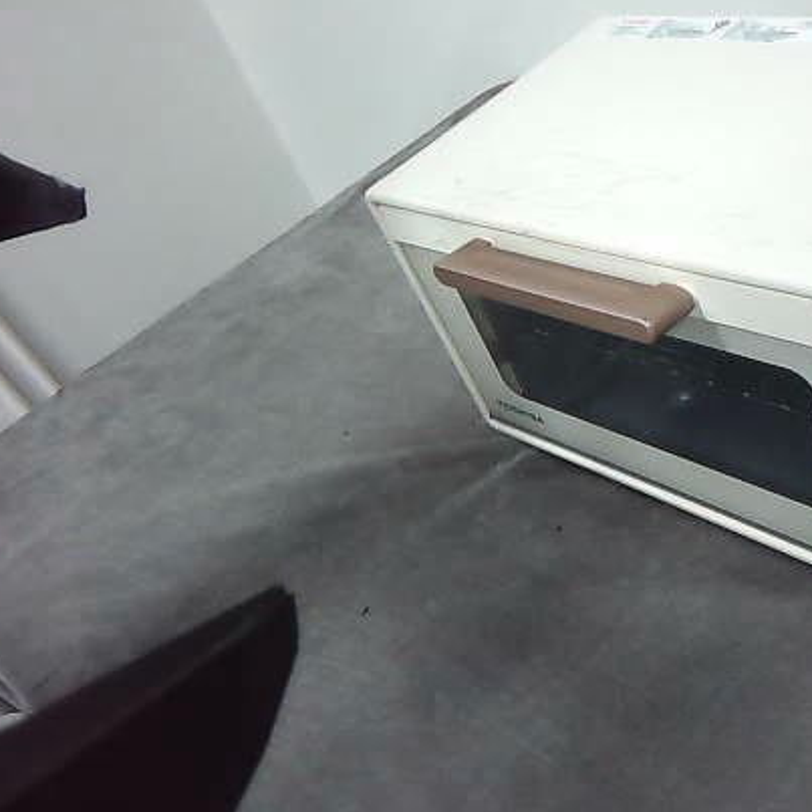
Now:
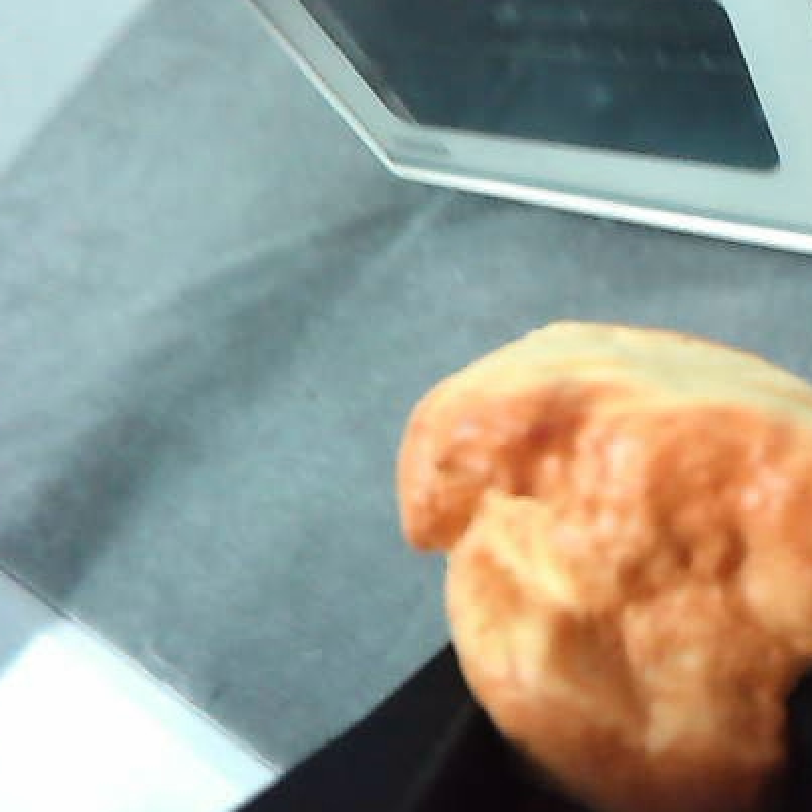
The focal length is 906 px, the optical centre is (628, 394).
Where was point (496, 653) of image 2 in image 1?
moved
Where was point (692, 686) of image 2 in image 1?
out of view
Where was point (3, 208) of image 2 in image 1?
[122, 370]
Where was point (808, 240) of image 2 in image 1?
out of view
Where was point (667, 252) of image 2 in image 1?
[720, 549]
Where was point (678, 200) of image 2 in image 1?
[739, 509]
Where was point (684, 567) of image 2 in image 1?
out of view
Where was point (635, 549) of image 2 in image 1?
out of view
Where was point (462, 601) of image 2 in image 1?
moved
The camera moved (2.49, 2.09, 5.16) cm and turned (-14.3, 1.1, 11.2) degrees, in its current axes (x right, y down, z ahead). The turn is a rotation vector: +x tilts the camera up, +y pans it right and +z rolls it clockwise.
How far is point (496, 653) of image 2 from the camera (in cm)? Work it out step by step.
In image 1: it moved, so can't triangulate
Estimated depth ≈ 8.2 cm
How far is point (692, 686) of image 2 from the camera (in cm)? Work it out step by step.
In image 1: out of view, so can't triangulate
Estimated depth ≈ 7.9 cm
